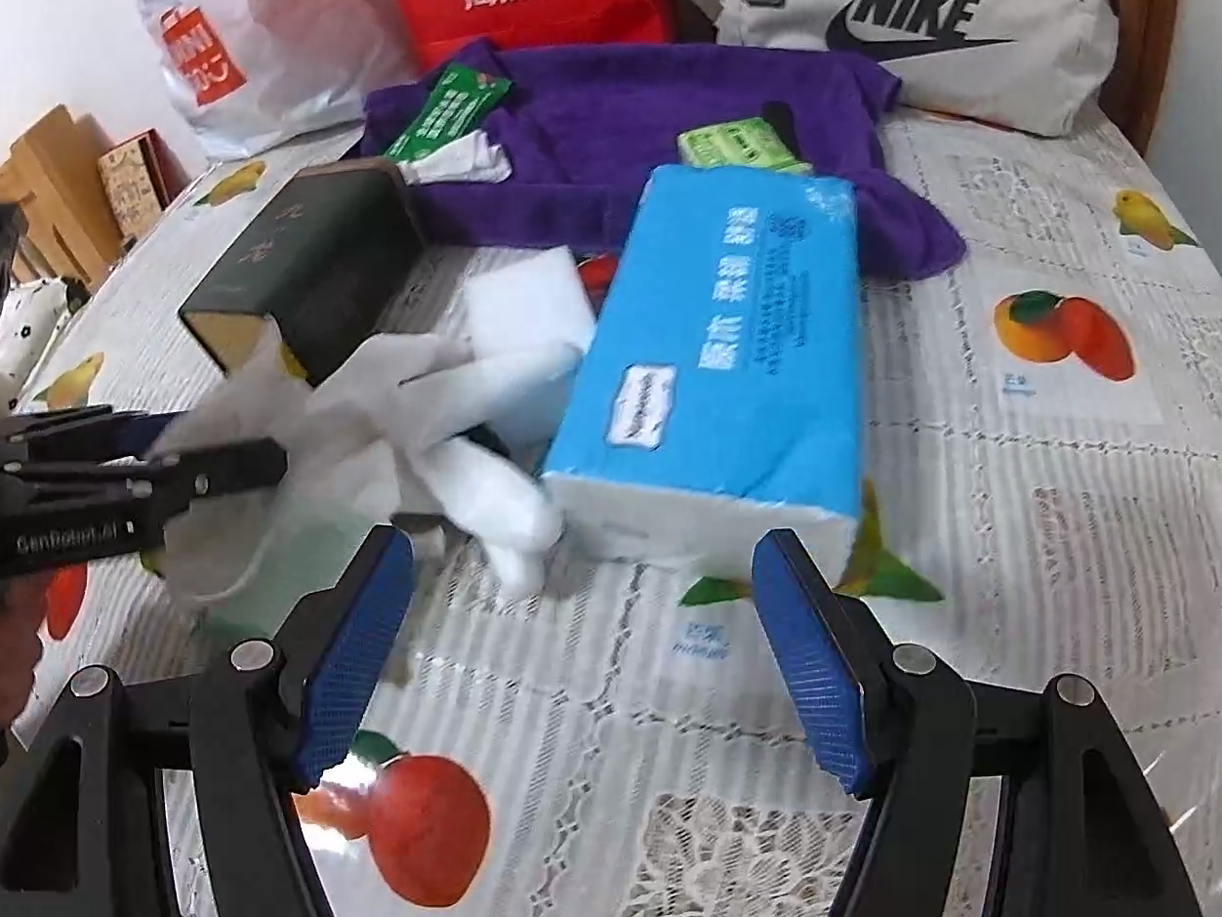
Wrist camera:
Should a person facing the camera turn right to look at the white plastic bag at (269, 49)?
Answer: yes
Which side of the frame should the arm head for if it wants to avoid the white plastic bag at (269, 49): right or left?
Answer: right
